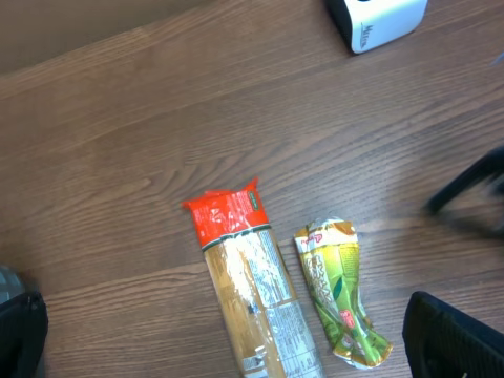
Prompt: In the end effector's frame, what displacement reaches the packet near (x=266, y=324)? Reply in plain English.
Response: Estimate: 1.8 inches right, 7.7 inches down and 6.8 inches forward.

